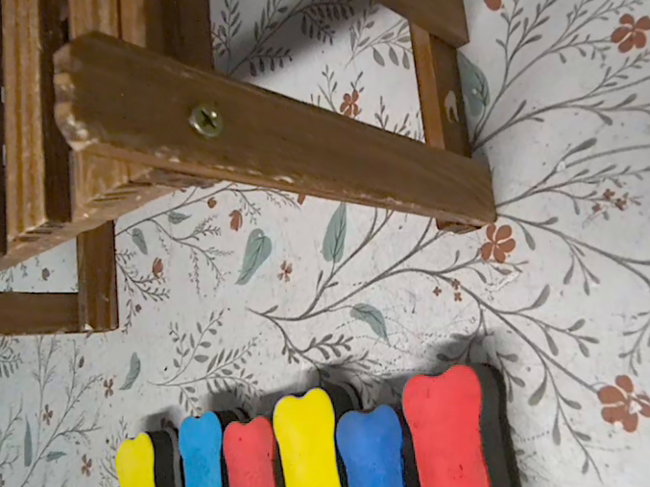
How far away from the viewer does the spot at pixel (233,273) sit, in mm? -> 381
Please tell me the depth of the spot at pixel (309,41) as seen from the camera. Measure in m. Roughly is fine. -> 0.35
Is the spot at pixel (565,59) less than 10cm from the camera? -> no
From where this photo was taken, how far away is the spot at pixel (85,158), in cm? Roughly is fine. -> 18
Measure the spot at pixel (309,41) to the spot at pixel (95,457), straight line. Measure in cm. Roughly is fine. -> 30
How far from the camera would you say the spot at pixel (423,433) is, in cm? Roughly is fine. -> 25
